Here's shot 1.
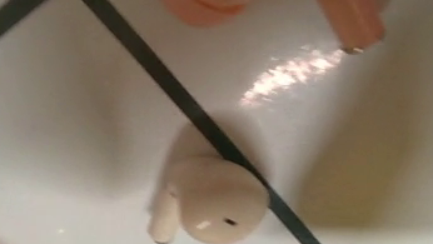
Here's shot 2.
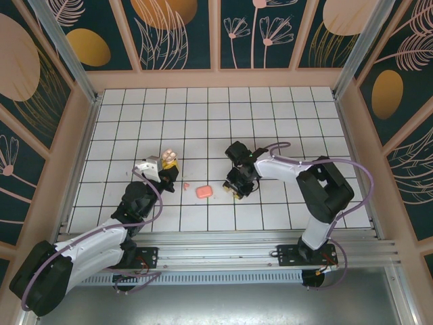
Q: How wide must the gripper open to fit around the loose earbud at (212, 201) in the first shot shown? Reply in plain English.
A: The loose earbud at (212, 201) in the first shot shown measures 1.5 cm across.
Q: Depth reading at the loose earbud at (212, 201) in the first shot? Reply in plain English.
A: The distance between the lens and the loose earbud at (212, 201) in the first shot is 8.4 cm.
